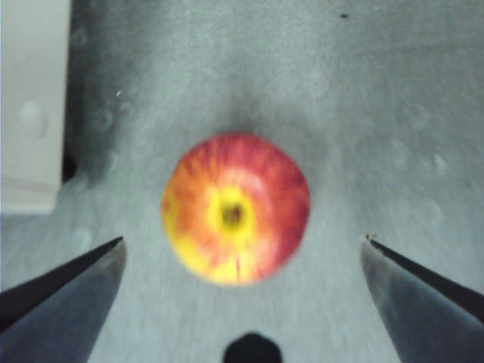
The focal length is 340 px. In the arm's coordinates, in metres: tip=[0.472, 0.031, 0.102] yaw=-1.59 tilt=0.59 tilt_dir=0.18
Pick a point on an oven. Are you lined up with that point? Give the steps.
Oven: pixel (30, 106)
Spot straight below the gripper: (254, 247)
Error right in the image ≈ -0.115 m
Error up in the image ≈ 0.070 m
Image right, in the arm's axes = (cos(yaw), sin(yaw)) = (cos(-1.59), sin(-1.59)) = (-0.019, -1.000)
Image up, in the arm's axes = (-sin(yaw), cos(yaw)) = (1.000, -0.019)
Move = error right × image right + error up × image up = -0.115 × (-0.019, -1.000) + 0.070 × (1.000, -0.019) = (0.072, 0.114) m
Goal = tip + move = (0.472, 0.031) + (0.072, 0.114) = (0.544, 0.145) m
Length of the move = √(0.072² + 0.114²) = 0.135 m
Lined up (within 0.02 m)? 0.135 ≥ 0.02, so no
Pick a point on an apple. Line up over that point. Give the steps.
Apple: pixel (236, 208)
Spot straight below the gripper: (254, 247)
Error right in the image ≈ -0.008 m
Error up in the image ≈ 0.018 m
Image right, in the arm's axes = (cos(yaw), sin(yaw)) = (cos(-1.59), sin(-1.59)) = (-0.019, -1.000)
Image up, in the arm's axes = (-sin(yaw), cos(yaw)) = (1.000, -0.019)
Move = error right × image right + error up × image up = -0.008 × (-0.019, -1.000) + 0.018 × (1.000, -0.019) = (0.018, 0.008) m
Goal = tip + move = (0.472, 0.031) + (0.018, 0.008) = (0.490, 0.039) m
Length of the move = √(0.018² + 0.008²) = 0.01970 m
Lined up to begin with (within 0.02 m)? 0.01970 < 0.02, so yes
